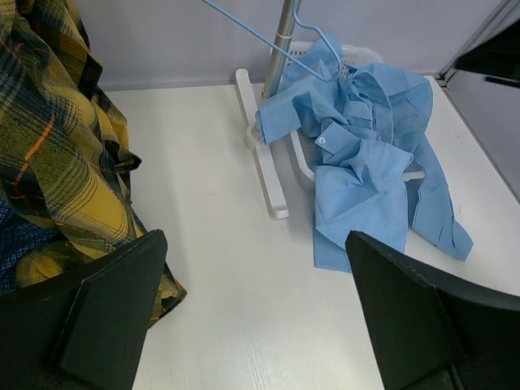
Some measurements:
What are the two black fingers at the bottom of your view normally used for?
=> Gripping and holding objects
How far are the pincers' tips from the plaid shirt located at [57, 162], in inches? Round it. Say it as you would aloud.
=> Six inches
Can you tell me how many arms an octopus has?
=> An octopus has eight arms.
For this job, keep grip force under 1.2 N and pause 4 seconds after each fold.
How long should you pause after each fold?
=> 4 seconds
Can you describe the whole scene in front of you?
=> I see a white surface with a yellow and dark plaid fabric item on the left and a crumpled light blue cloth on the right. Near the blue cloth, a metal pole rises from a white base, with thin blue tubing or wire around its upper part. Two black fingers reach in from the bottom of the view.
